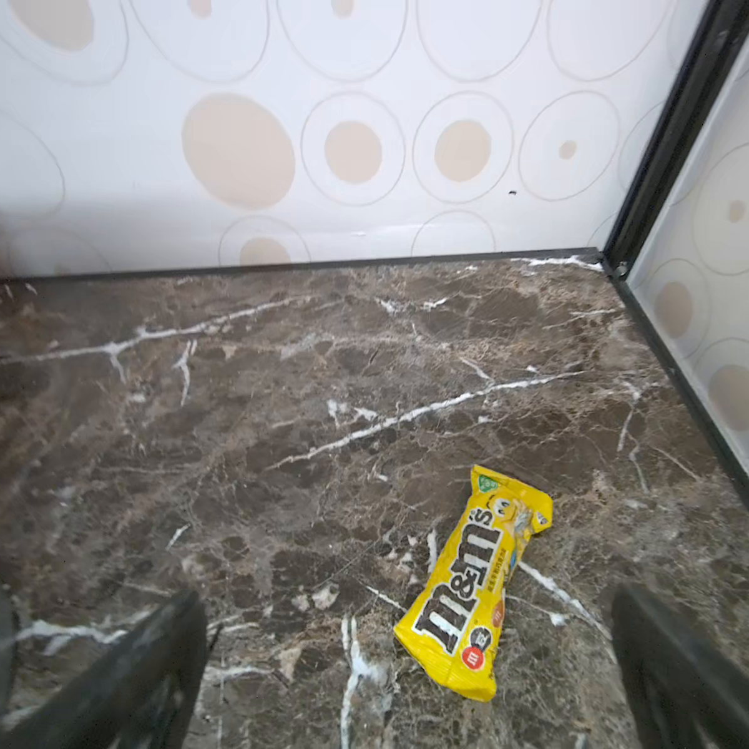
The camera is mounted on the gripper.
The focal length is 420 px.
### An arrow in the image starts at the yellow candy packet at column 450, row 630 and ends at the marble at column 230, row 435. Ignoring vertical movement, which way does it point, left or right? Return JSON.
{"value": "left"}

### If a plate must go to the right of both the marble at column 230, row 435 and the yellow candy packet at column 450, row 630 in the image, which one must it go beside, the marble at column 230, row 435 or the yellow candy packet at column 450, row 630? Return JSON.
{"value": "the yellow candy packet"}

